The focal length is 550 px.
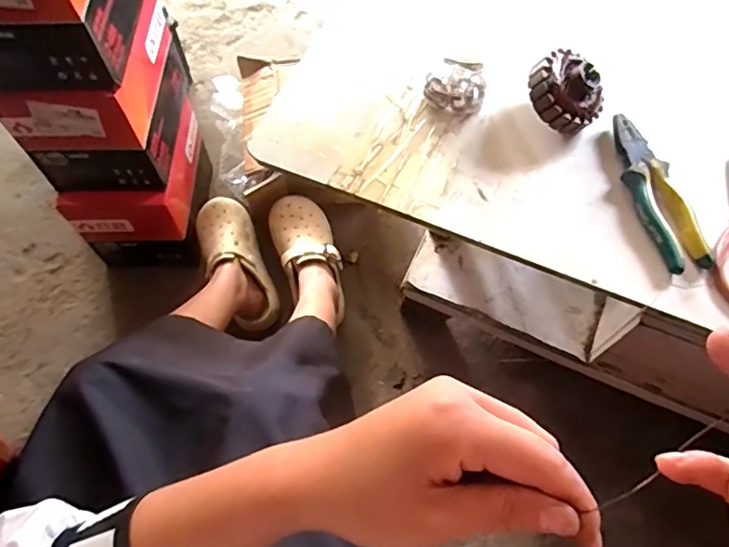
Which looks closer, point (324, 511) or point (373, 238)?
point (324, 511)

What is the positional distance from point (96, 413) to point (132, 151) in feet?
1.444

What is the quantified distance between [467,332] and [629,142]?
46.1 centimetres

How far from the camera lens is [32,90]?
70.7cm

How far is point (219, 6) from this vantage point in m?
1.334

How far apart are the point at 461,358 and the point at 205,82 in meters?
0.844

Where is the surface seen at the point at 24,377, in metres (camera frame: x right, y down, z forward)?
(-0.599, 0.184, 0.950)

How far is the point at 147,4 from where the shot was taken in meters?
0.801

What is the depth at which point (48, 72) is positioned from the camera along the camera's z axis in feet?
2.228

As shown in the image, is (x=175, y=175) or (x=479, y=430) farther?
(x=175, y=175)

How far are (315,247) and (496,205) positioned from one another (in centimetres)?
41.9

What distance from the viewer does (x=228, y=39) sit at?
1304mm

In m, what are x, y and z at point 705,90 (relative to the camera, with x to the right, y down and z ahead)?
(0.422, -0.225, 0.690)

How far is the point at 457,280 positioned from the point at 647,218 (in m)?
0.376

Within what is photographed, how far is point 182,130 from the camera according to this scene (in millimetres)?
969

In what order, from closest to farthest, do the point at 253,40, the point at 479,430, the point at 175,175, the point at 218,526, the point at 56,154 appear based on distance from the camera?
the point at 479,430 < the point at 218,526 < the point at 56,154 < the point at 175,175 < the point at 253,40

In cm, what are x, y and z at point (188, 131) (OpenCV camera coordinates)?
(-31.5, -25.4, 99.1)

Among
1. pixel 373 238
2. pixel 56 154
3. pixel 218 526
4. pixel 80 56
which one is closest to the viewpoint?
pixel 218 526

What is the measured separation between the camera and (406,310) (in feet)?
3.283

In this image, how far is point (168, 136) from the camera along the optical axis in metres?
0.933

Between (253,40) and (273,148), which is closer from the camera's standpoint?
(273,148)

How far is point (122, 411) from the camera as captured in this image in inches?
19.66

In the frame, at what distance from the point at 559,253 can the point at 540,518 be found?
388 mm
